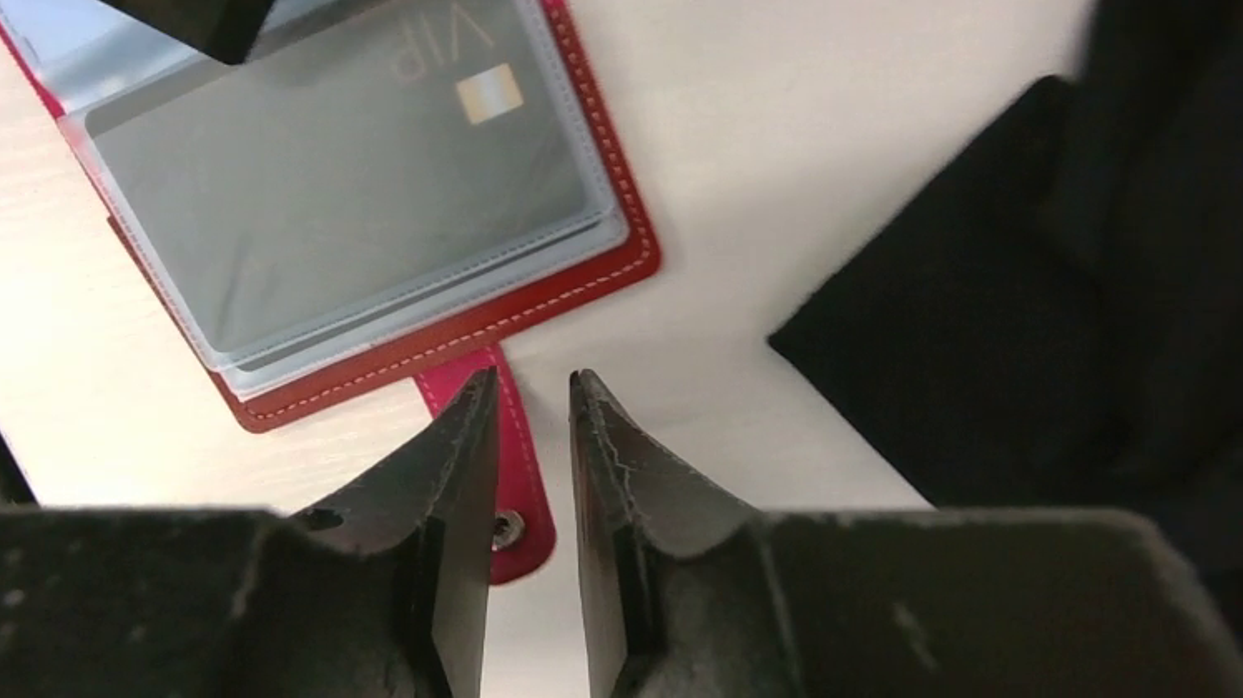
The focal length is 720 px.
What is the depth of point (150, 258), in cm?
14.8
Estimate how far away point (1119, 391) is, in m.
0.148
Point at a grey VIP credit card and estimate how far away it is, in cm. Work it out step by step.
Position in the image: (339, 170)
Opposite edges: (145, 251), (549, 75)
Size in pixels = sqrt((549 - 145)^2 + (251 - 75)^2) = 441 px
Physical size: about 9.0 cm
Depth = focal length * physical size / size in pixels = 720 * 9.0 / 441 = 14.7 cm
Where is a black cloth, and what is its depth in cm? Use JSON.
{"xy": [1021, 341], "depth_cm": 15.4}
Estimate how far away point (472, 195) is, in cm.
14.3
